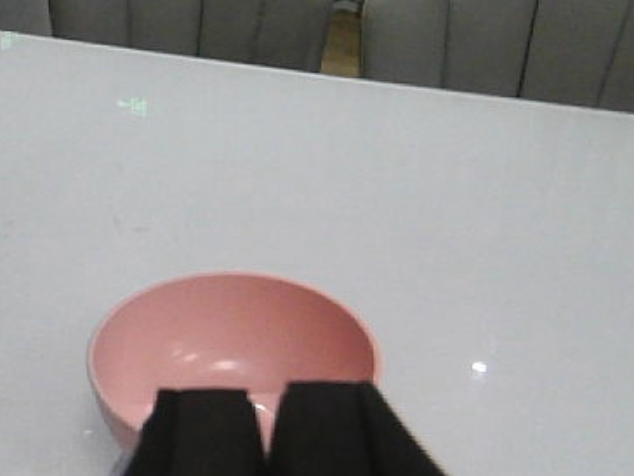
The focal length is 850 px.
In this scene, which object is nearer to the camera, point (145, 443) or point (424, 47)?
point (145, 443)

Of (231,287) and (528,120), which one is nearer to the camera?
(231,287)

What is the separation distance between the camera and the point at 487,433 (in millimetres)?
441

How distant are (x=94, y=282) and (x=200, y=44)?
0.880 metres

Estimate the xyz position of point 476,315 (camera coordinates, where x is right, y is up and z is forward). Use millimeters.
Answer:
(98, -47, 535)

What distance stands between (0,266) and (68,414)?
0.159 metres

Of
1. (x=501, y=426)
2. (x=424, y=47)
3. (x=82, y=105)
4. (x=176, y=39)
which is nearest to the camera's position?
(x=501, y=426)

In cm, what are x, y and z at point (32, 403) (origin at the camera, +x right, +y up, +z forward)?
(-14.7, -8.6, 43.4)

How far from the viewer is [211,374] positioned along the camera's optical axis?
0.442 metres

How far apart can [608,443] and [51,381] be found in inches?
11.37

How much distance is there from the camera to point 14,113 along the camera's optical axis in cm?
78.2

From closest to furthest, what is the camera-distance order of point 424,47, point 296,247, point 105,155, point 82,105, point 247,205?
1. point 296,247
2. point 247,205
3. point 105,155
4. point 82,105
5. point 424,47

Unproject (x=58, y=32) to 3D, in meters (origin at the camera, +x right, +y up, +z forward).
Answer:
(-0.399, 0.317, 1.284)

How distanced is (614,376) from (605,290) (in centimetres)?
9.3

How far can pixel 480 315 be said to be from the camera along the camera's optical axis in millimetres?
535

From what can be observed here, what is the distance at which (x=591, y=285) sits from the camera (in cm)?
57.4

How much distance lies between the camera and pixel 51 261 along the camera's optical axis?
0.557 metres

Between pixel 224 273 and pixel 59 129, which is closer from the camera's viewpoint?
pixel 224 273

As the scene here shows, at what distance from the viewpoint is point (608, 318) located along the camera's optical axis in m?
0.540

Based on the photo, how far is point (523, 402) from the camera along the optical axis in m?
0.464

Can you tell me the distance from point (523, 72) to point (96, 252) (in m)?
0.839

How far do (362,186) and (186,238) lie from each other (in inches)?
6.36

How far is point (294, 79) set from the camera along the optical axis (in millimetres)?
901
